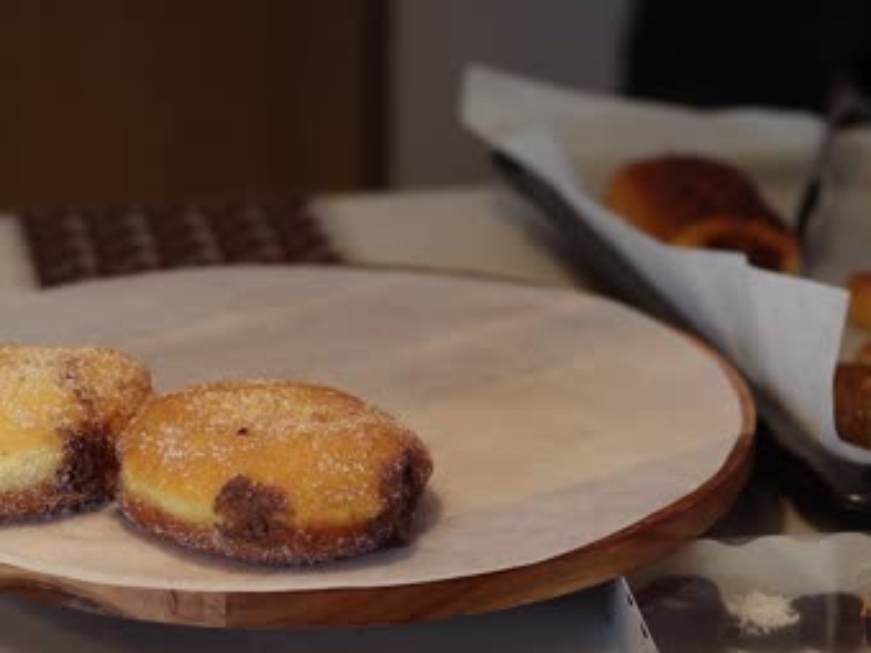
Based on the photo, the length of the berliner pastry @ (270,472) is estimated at 97 millimetres.
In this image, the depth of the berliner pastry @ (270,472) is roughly 787 millimetres.
